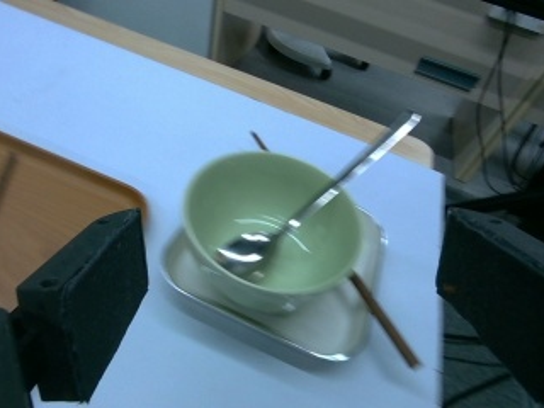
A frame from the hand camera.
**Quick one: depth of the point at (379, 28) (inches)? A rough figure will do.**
50

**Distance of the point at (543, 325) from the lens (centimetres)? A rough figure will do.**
7

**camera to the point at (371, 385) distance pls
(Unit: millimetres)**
242

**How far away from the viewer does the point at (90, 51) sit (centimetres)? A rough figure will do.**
46

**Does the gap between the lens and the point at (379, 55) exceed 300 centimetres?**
no

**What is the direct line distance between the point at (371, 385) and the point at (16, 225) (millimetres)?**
272

